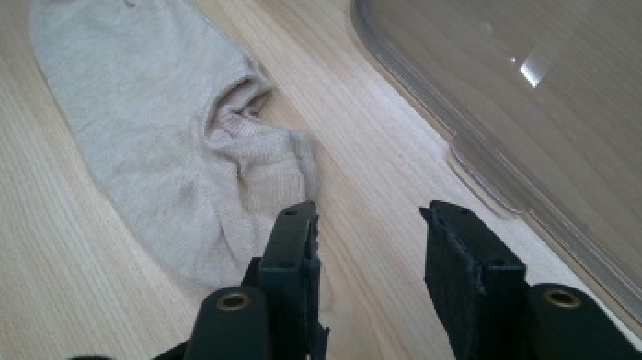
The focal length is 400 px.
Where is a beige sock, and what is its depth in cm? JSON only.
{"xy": [160, 89], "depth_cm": 19.3}
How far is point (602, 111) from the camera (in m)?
0.182
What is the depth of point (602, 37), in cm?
19.4
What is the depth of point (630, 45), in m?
0.192
